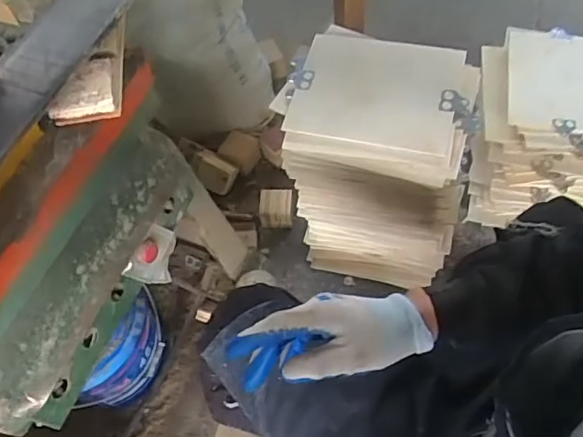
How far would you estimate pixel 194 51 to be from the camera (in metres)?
1.528

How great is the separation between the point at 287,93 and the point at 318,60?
0.089 meters

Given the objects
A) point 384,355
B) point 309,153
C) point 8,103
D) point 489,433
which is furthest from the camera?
point 309,153

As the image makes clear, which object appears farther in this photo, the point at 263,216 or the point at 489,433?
the point at 263,216

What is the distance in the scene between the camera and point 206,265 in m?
1.465

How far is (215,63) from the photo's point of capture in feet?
4.975

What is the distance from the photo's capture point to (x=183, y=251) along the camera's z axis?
1.460 m

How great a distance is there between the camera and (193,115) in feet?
5.233

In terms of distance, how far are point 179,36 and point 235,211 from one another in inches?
19.97

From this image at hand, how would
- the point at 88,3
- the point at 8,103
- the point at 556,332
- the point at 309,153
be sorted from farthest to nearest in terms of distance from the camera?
the point at 309,153 > the point at 88,3 > the point at 8,103 > the point at 556,332

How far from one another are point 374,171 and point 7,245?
637mm

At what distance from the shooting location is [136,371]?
1202mm

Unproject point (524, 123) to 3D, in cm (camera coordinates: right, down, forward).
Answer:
(53.9, -22.1, 125.7)

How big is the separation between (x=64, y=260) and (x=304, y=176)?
0.552m

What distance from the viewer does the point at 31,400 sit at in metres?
0.614

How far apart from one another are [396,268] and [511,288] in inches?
36.36

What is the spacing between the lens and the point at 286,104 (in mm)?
1073

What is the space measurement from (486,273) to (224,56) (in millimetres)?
1206

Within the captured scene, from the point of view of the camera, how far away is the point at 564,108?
1270 millimetres

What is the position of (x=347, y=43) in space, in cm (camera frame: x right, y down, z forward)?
(11.3, -35.1, 109.0)

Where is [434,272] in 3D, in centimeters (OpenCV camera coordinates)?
(36.4, 13.7, 137.9)

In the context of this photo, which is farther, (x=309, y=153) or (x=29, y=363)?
(x=309, y=153)
